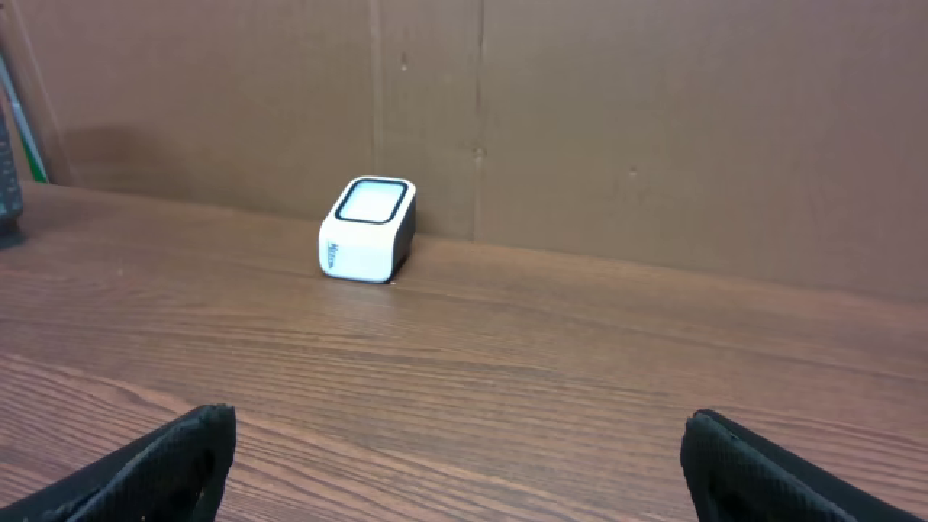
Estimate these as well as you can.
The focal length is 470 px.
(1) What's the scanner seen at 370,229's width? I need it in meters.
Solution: 0.109 m.
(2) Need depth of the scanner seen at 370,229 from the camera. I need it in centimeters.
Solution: 51.7 cm.
